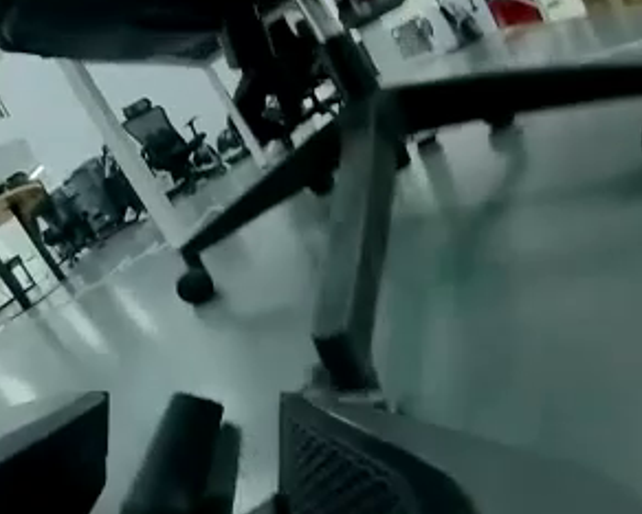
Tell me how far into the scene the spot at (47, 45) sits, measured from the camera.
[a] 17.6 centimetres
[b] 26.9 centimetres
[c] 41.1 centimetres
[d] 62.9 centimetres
b
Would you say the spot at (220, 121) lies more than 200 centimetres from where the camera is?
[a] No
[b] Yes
b
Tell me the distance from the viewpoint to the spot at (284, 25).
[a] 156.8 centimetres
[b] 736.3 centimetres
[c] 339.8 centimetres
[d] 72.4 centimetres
a
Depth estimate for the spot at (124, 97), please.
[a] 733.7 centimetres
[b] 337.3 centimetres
b
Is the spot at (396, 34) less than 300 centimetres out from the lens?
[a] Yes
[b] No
b
